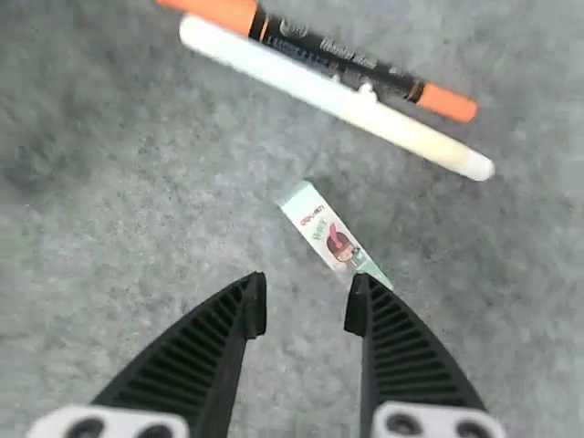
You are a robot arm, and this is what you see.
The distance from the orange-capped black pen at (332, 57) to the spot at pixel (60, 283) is 6 in.
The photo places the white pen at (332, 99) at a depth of 7 in.
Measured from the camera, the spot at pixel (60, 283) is 7 in away.
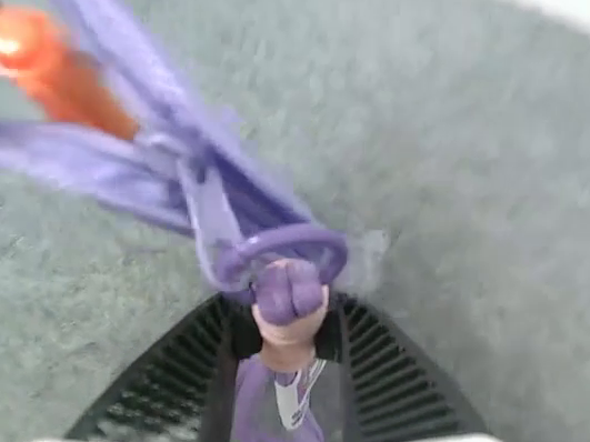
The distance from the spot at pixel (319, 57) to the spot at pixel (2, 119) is 9 in.
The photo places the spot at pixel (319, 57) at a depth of 15 in.
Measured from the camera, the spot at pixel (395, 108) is 13 in away.
